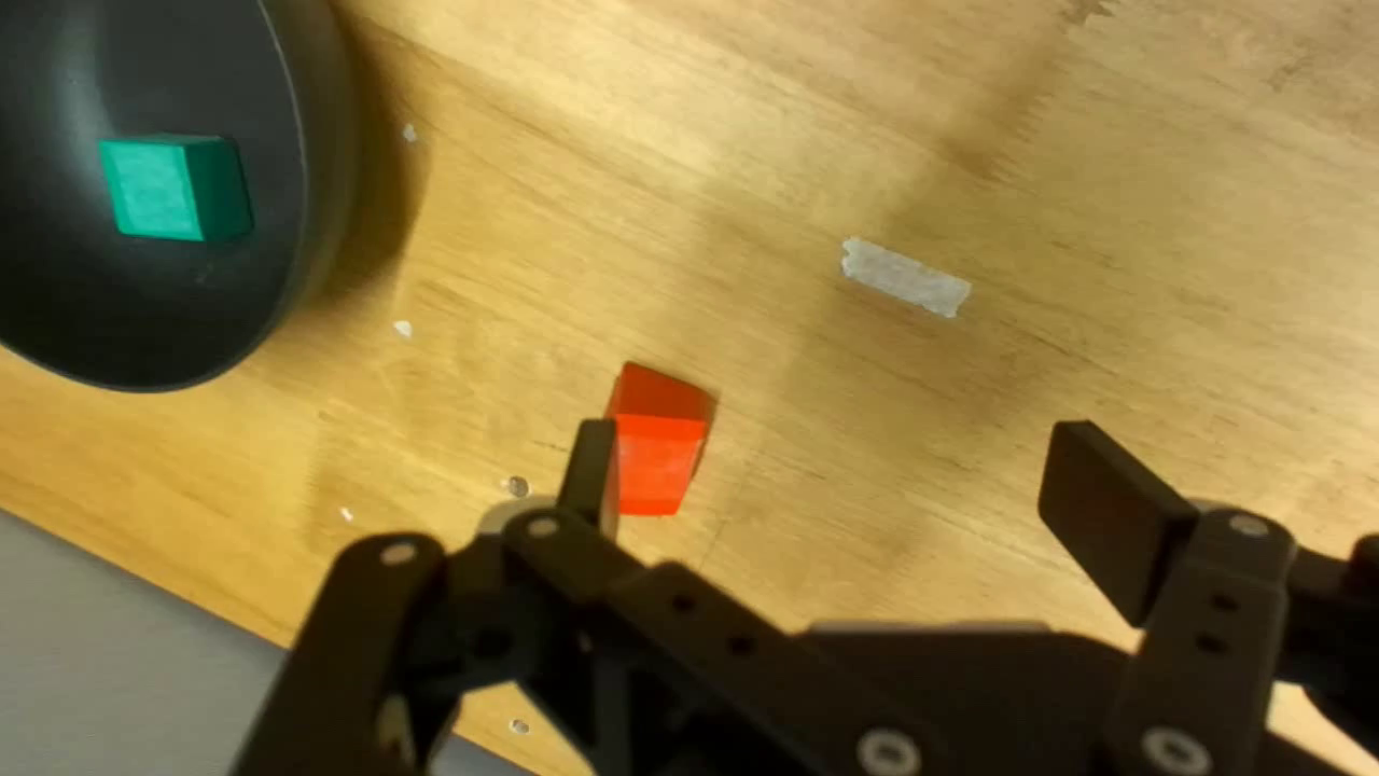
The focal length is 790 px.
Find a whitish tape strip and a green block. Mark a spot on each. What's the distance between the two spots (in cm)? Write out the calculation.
Whitish tape strip: pixel (878, 267), depth ≈ 24.6 cm
Green block: pixel (175, 176), depth ≈ 26.0 cm
Difference across the image ≈ 23.0 cm
Depth difference = 26.0 - 24.6 = 1.4 cm
Total distance = √(difference across the image² + depth difference²) = √(23.0² + 1.4²) = 23.0 cm
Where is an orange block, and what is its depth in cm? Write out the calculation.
Pixel: (658, 405)
Opposite edges: (629, 513), (670, 377)
Apparent size = √((670 - 629)² + (513 - 377)²) = 142 px
True size ≈ 4.8 cm
Depth = focal length × true size / apparent size = 790 × 4.8 / 142 = 26.7 cm
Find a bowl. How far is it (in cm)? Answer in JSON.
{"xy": [136, 314], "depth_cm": 27.8}
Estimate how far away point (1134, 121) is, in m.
0.215
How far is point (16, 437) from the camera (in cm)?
36.8
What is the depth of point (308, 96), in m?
0.207
